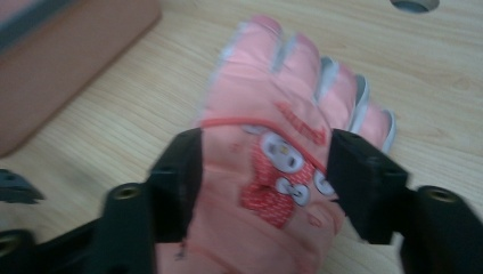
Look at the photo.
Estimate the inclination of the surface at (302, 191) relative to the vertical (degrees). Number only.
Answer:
68
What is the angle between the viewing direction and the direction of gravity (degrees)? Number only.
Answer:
30
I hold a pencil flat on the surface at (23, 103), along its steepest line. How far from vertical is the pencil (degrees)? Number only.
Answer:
7
